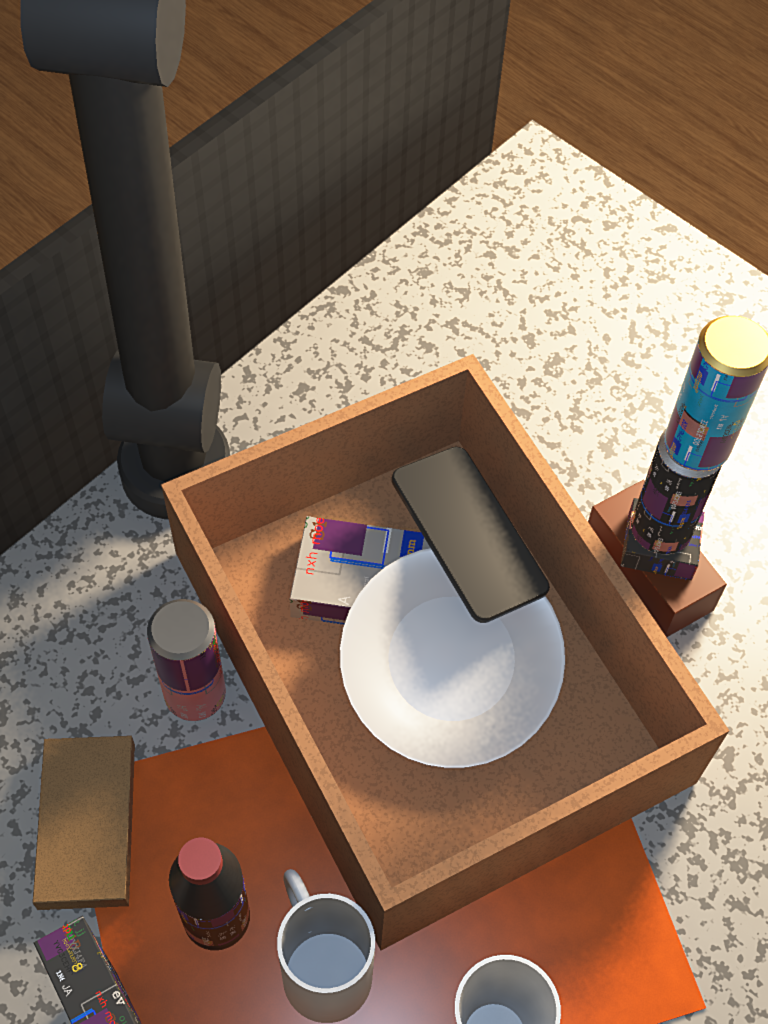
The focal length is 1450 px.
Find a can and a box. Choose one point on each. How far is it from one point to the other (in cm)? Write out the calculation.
Can: at (717, 392), depth: about 103.0 cm
Box: at (85, 823), depth: about 116.6 cm
Gap across the image: about 58.2 cm
Depth gap = 116.6 - 103.0 = 13.6 cm
Distance = sqrt(gap across the image^2 + depth gap^2) = sqrt(58.2^2 + 13.6^2) = 59.8 cm
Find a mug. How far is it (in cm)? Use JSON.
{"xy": [325, 953], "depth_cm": 113.8}
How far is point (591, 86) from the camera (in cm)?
269.3
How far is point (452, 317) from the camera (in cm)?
146.1
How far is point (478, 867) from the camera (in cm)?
107.4
